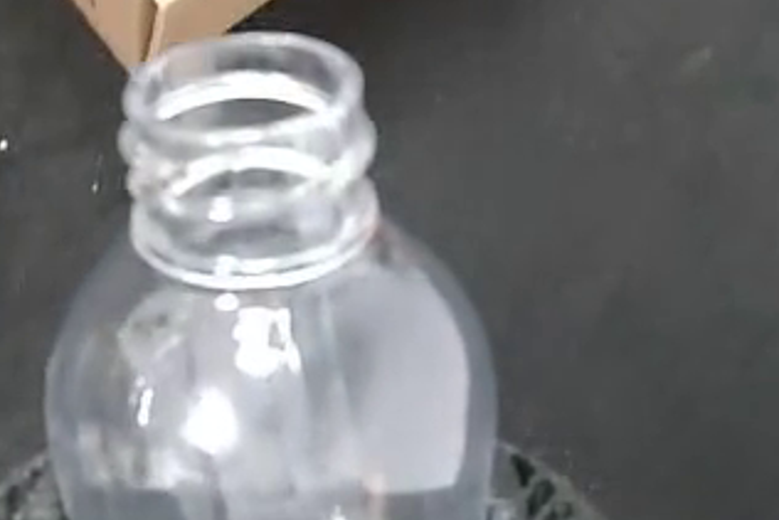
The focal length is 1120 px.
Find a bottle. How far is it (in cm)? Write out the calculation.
Location: (272, 375)
Edges: (62, 491), (486, 491)
Size in the image = 486 − 62 = 424 px
Actual size ≈ 4.3 cm
Distance from the camera = focal length × actual size ÷ size in the image = 1120 × 4.3 ÷ 424 = 11.4 cm
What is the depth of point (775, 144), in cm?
25.2
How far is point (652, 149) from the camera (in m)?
0.249
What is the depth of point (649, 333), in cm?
24.6
